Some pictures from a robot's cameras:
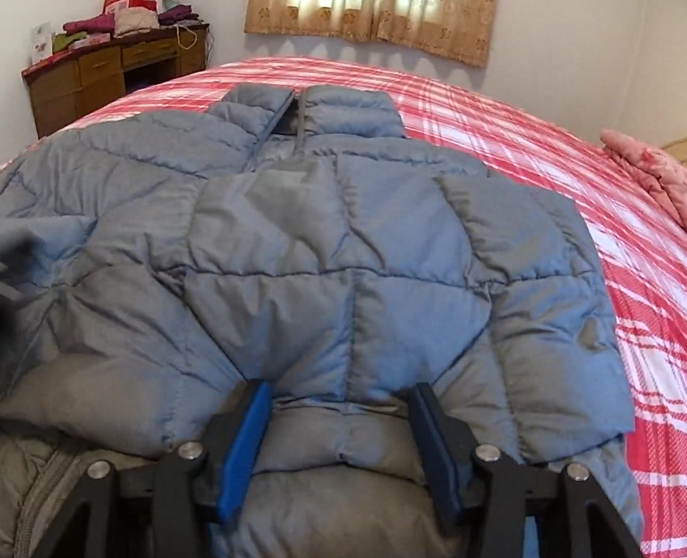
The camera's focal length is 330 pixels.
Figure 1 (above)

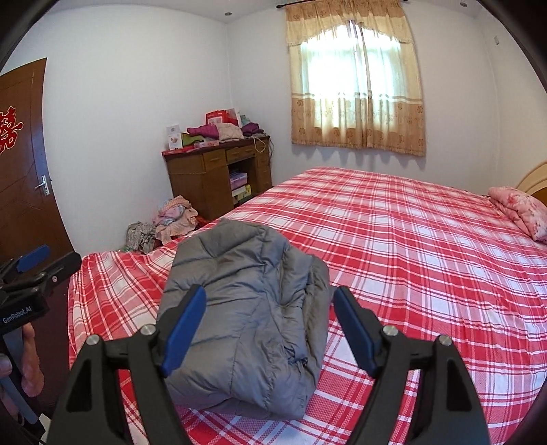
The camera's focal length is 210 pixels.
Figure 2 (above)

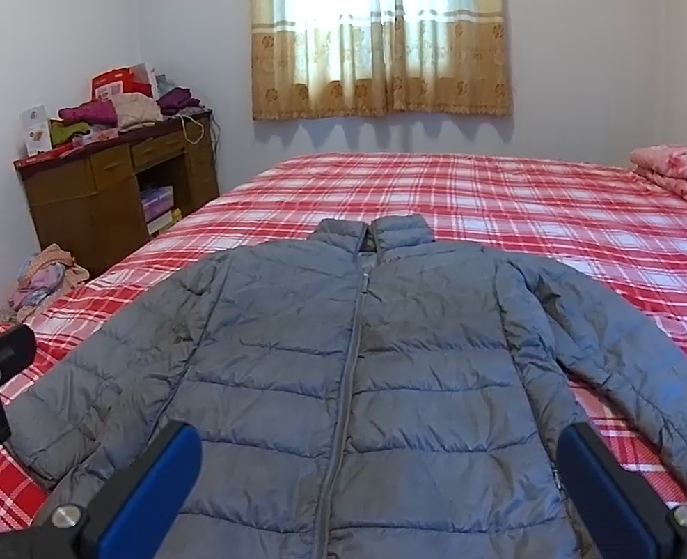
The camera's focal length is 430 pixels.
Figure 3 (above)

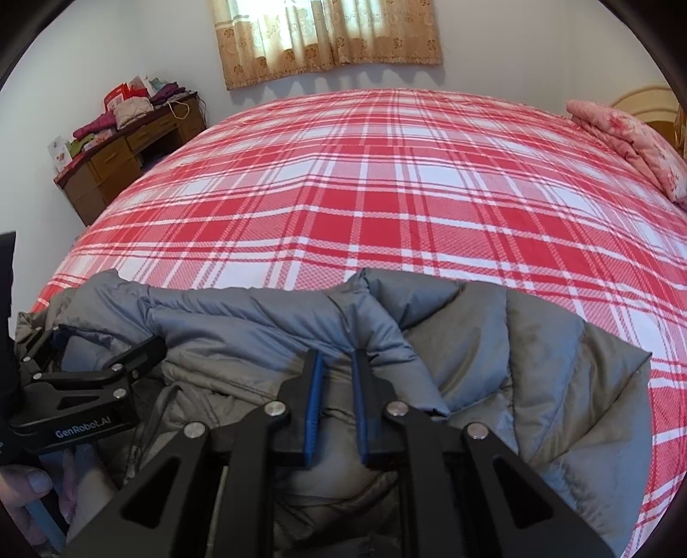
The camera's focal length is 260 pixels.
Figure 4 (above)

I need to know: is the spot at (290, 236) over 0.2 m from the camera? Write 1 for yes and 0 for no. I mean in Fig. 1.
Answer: 0
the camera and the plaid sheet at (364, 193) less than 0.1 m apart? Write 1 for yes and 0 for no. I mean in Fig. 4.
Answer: 0
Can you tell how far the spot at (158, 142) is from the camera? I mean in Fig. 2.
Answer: 1.801 m
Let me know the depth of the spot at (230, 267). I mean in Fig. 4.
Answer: 0.194 m
